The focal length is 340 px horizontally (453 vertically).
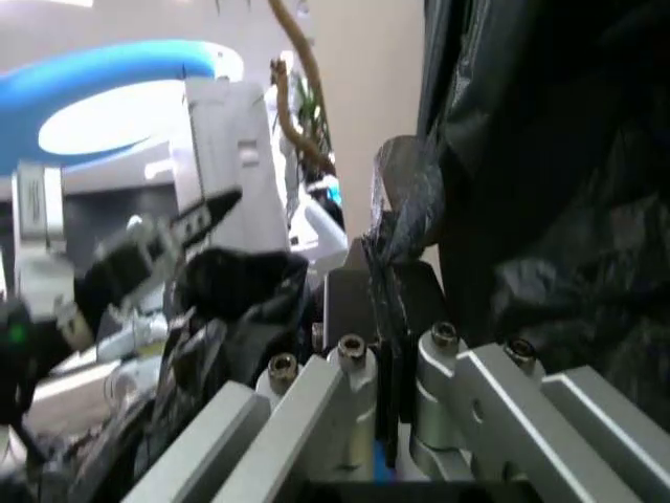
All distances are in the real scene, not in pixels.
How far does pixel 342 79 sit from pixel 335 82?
0.98 inches

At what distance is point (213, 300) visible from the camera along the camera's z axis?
631 millimetres

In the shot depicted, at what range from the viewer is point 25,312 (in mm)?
372

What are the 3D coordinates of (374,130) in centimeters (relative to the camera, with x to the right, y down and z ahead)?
(8.0, -16.8, 61.1)

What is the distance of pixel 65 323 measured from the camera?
406 mm

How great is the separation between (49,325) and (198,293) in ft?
0.77

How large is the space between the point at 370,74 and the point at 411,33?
10.3 centimetres

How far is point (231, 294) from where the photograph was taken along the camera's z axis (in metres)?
0.67

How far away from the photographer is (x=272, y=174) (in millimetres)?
1359

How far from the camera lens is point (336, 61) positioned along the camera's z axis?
2.199ft

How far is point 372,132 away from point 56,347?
520 millimetres

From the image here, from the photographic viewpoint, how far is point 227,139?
127.1 centimetres

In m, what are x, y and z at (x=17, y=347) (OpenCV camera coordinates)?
(-0.344, 0.076, 0.372)

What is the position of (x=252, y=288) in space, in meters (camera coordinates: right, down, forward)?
(-0.163, 0.054, 0.723)

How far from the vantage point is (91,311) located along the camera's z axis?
43.0cm

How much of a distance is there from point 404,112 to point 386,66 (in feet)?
0.23

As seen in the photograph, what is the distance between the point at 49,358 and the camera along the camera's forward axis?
39.8 centimetres
